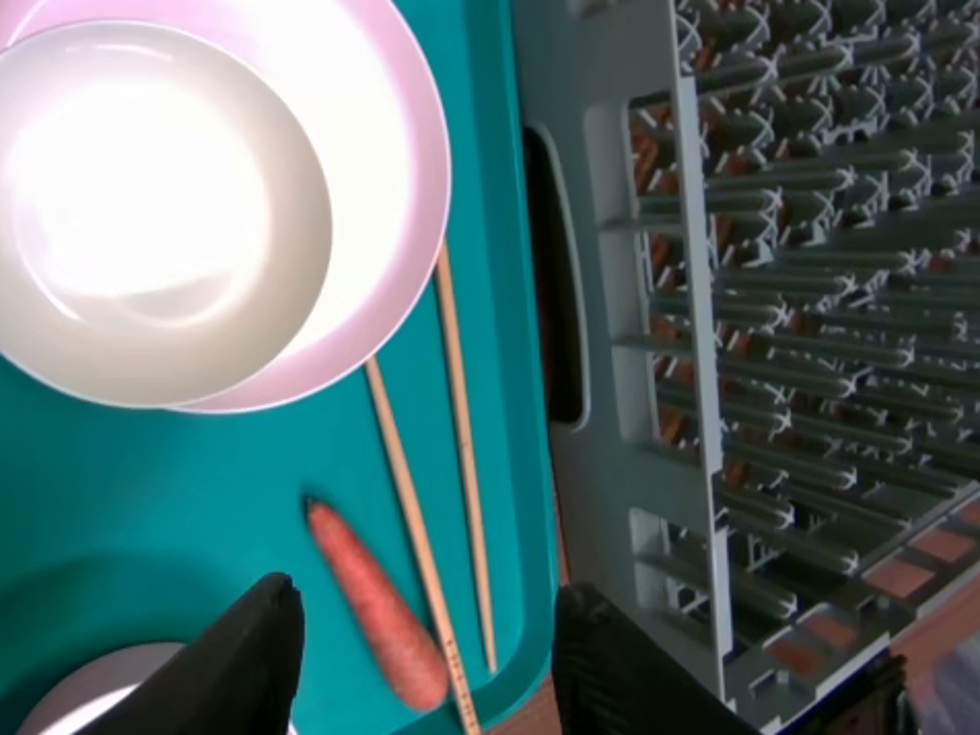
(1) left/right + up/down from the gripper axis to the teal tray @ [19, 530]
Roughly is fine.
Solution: You'd move 6in to the left and 4in down.
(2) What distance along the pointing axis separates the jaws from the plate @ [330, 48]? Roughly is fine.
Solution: Roughly 9in.
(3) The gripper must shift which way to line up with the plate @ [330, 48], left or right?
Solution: left
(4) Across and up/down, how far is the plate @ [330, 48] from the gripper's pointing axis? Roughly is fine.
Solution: You'd move 2in to the left and 3in up.
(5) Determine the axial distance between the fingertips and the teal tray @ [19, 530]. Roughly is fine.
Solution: Roughly 5in ahead of the tips.
